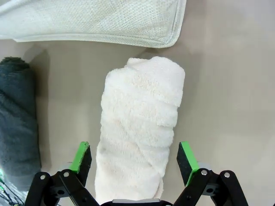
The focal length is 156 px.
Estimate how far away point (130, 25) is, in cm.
10.4
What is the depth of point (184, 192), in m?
0.08
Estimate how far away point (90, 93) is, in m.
0.20
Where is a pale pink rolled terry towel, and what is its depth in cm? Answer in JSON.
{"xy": [141, 124], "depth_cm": 13.1}
